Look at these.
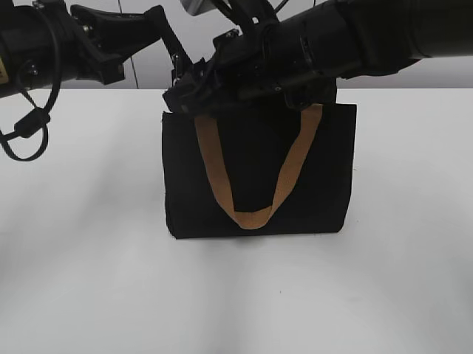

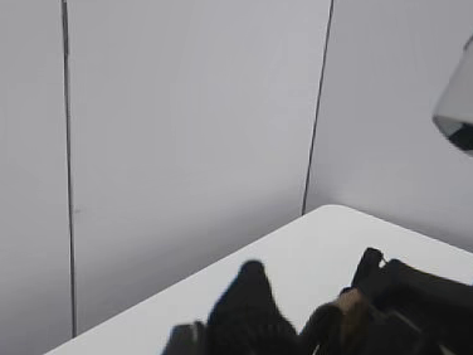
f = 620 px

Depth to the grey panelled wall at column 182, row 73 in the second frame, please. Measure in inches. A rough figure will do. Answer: ~28 inches
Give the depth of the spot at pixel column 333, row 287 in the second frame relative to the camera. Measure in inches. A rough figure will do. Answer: ~28 inches
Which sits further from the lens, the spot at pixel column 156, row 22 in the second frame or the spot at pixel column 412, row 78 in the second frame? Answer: the spot at pixel column 412, row 78 in the second frame
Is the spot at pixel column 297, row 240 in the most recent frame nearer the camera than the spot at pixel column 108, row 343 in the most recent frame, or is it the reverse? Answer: the spot at pixel column 108, row 343 in the most recent frame
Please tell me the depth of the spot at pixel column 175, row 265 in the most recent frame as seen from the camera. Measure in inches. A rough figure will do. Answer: ~32 inches
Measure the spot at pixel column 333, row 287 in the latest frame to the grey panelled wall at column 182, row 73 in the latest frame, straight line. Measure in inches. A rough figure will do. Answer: ~12 inches
